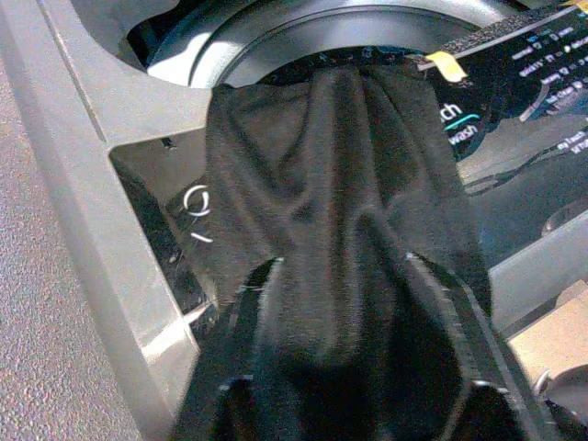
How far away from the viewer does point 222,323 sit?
8.4 centimetres

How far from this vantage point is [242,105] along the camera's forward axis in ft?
0.45

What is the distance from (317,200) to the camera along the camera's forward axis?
4.58 inches

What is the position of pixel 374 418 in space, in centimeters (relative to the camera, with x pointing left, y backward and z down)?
(-2.1, -9.9, 5.4)

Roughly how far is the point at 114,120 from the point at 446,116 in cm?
12.4

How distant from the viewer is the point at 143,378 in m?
0.11

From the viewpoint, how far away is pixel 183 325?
4.19 inches

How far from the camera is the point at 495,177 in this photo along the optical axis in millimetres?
139

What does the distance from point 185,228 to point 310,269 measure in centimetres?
4.3

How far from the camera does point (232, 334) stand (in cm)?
7.9

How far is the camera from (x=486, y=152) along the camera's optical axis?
0.463 ft

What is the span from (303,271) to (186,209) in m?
0.04

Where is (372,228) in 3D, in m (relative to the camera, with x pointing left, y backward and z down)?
(-0.023, -0.115, 0.003)

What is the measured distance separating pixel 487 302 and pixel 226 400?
84mm

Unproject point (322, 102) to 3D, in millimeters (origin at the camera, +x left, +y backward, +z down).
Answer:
(-9, -134, -42)

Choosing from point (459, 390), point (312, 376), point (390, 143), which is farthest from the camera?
point (390, 143)

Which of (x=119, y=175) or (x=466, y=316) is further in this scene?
(x=119, y=175)

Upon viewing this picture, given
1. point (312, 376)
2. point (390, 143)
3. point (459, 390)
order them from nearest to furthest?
point (459, 390), point (312, 376), point (390, 143)

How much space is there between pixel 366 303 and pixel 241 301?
3.6cm

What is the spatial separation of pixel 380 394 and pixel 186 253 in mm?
70

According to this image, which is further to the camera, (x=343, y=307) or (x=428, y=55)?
(x=428, y=55)

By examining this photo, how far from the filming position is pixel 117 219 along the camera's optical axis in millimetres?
116

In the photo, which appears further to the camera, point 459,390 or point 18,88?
point 18,88
